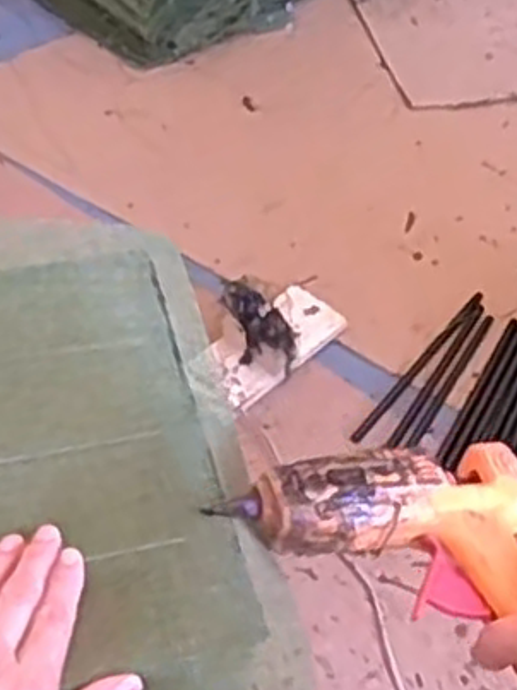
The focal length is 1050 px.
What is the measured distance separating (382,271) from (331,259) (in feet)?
0.203

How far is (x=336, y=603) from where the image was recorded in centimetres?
94.2

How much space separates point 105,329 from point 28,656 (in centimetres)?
20.2

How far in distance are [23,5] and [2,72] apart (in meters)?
0.167

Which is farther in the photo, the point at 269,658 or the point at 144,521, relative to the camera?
the point at 269,658

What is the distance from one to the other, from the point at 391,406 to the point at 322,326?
0.120 m

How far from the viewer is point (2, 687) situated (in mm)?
446

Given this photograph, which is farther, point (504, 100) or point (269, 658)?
point (504, 100)

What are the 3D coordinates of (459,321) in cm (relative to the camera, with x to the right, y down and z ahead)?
(22.7, -2.6, 118.2)

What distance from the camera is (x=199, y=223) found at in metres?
1.283

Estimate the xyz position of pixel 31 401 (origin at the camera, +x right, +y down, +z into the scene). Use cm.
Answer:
(-12.1, 3.1, 57.4)

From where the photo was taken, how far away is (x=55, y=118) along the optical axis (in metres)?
1.377

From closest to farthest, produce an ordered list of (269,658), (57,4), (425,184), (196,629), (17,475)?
(196,629) < (17,475) < (269,658) < (425,184) < (57,4)

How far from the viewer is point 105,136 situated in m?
1.364

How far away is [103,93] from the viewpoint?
1.419 metres

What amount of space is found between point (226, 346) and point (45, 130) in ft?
1.404

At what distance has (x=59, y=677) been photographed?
18.24 inches

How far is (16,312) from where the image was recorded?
59.9 centimetres

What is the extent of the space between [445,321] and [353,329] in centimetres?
10.7

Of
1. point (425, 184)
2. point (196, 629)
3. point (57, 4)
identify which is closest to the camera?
point (196, 629)

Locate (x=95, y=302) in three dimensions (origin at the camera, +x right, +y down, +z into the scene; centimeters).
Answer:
(-9.2, -2.3, 61.1)

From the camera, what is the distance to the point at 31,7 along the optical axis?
5.069 feet
